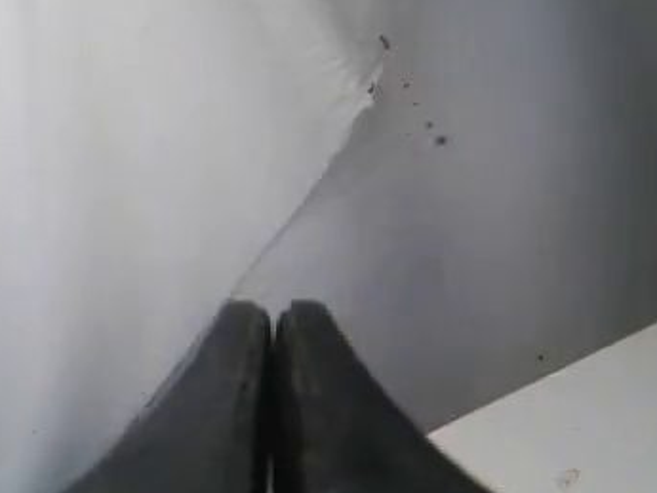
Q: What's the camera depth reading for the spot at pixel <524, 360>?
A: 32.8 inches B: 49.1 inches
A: A
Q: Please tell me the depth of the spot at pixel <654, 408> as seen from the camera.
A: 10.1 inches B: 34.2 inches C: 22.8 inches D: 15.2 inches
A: C
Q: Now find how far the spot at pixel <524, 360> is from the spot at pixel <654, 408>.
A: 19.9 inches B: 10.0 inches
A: B
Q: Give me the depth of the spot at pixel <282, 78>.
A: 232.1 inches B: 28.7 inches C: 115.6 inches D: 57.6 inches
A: B
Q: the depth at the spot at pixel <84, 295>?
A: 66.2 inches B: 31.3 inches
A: B
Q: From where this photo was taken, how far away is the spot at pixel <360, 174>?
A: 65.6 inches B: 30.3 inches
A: B
